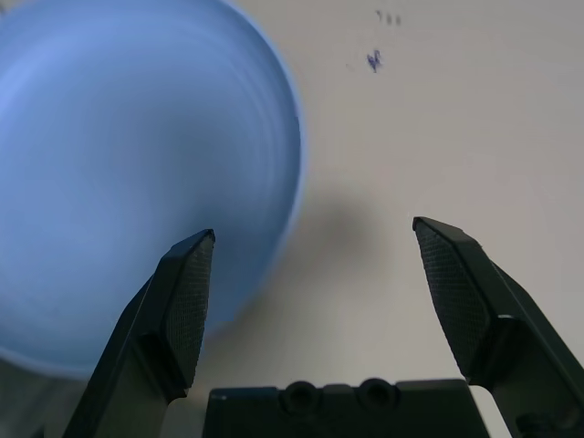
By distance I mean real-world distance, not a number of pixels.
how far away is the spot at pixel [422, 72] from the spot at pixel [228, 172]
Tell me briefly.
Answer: Roughly 5 inches.
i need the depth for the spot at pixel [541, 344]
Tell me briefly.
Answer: Around 3 inches.
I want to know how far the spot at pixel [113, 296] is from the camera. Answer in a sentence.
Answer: The camera is 7 inches from the spot at pixel [113, 296].
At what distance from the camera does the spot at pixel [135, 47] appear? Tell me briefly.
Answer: About 8 inches from the camera.
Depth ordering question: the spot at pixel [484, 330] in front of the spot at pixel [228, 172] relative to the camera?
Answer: Yes
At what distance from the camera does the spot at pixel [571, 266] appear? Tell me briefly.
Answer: Around 7 inches.
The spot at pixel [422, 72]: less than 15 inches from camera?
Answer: Yes
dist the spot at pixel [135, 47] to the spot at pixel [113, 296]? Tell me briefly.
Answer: 5 inches or so.
